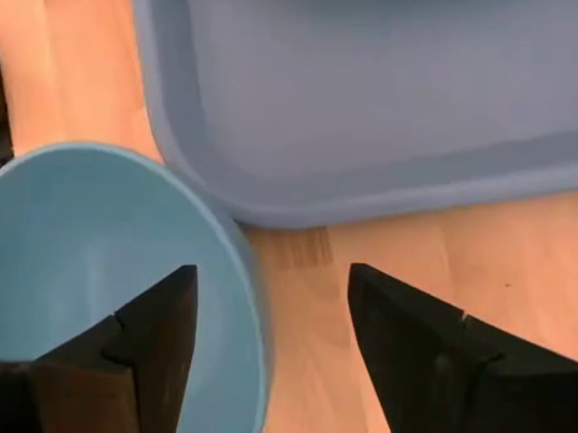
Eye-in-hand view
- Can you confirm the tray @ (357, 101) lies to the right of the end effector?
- yes
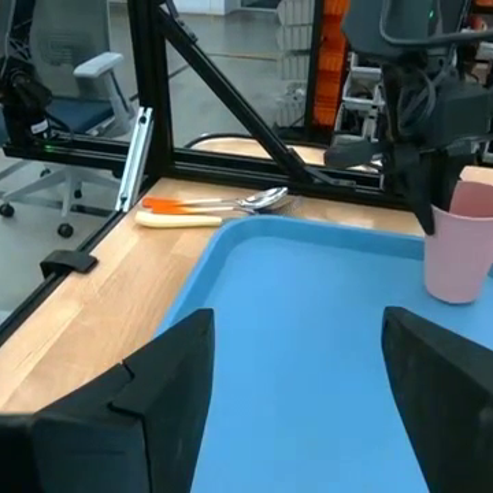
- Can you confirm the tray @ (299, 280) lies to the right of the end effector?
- yes
